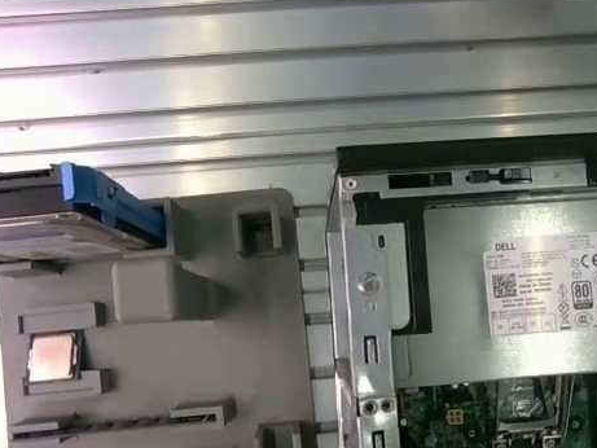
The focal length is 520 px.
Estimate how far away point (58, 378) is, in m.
0.35
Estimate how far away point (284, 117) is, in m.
0.38
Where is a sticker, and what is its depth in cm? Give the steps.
Position in the image: (571, 281)
Edges: (569, 235), (576, 328)
Apparent size = √((576 − 569)² + (328 − 235)²) = 93 px
Actual size ≈ 4.1 cm
Depth = focal length × actual size ÷ apparent size = 520 × 4.1 ÷ 93 = 22.9 cm
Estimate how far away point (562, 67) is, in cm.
38.9
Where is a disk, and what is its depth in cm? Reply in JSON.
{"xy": [34, 224], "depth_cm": 23.1}
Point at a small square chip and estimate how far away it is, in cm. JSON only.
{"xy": [51, 358], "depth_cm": 35.5}
